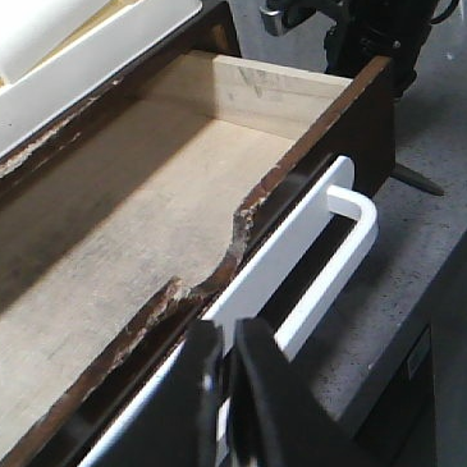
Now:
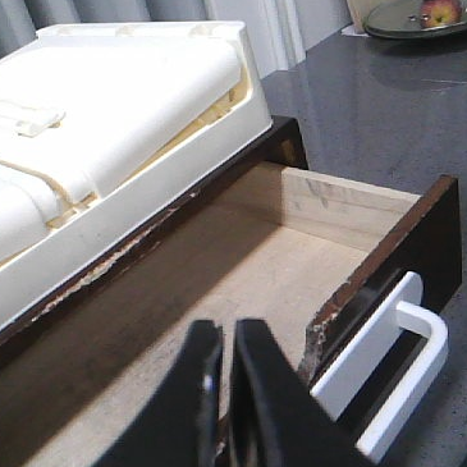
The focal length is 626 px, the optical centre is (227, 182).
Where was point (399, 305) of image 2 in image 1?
[330, 189]
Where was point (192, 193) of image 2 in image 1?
[114, 81]
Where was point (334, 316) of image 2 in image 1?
[262, 200]
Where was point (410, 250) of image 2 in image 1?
[341, 134]
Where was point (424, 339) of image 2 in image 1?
[353, 222]
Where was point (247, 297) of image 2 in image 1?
[179, 191]
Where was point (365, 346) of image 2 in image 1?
[294, 230]
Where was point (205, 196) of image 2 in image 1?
[129, 84]
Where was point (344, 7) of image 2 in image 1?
out of view
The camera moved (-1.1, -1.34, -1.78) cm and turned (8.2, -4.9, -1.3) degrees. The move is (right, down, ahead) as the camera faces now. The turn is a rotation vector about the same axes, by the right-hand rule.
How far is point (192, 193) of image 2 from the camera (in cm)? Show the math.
In image 1: (114, 81)
Lens distortion: small
With the camera's turn undone = (114, 81) rotated by (-8.2, 4.9, 1.3) degrees = (171, 170)
Shift in y = 170 - 193 = -23 px
Pixels from centre = 170 - 182 = -12 px
Depth = (focal length * move down - pixels from centre * move ahead) / shift = (626 * (-1.34) - (-12) * (-1.78)) / (-23) = (-838.84 - 21.36) / (-23) = -860.2 / (-23) = 37.4 cm
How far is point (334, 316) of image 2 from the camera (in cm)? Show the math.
In image 1: (262, 200)
Lens distortion: small
With the camera's turn undone = (262, 200) rotated by (-8.2, 4.9, 1.3) degrees = (316, 293)
Shift in y = 293 - 316 = -23 px
Pixels from centre = 293 - 182 = 111 px
Depth = (focal length * move down - pixels from centre * move ahead) / shift = (626 * (-1.34) - 111 * (-1.78)) / (-23) = (-838.84 - (-197.58)) / (-23) = -641.26 / (-23) = 27.9 cm
